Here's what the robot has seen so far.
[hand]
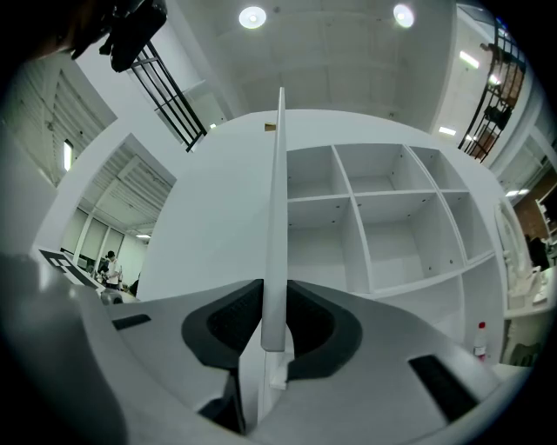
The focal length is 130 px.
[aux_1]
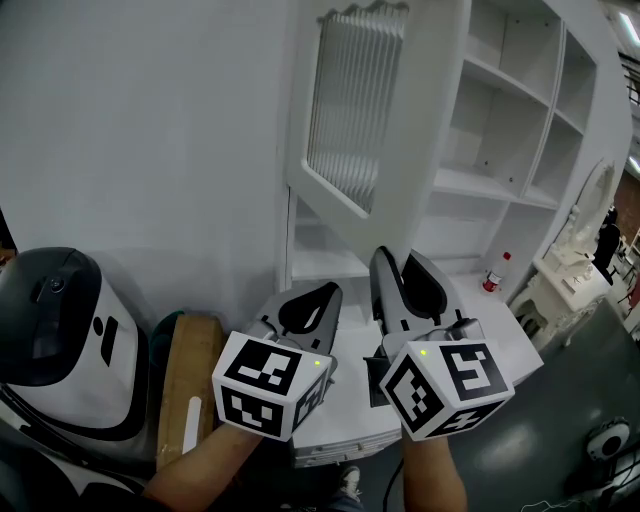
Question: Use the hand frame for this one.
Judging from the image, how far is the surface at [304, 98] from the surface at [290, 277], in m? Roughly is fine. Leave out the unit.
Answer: 4.4

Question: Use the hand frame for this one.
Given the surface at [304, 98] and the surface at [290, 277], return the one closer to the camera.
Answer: surface at [290, 277]

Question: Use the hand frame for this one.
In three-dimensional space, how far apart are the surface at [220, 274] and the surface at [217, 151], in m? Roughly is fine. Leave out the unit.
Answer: 1.4

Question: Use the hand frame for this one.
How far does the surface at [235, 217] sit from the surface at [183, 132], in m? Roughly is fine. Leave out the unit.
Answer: 2.0

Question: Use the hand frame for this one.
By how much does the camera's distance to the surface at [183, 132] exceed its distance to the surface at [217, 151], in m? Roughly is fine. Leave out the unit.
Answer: 0.2

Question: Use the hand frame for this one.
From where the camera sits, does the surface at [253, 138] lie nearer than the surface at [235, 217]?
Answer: no

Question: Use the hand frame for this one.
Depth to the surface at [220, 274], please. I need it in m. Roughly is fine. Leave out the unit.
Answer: 0.6

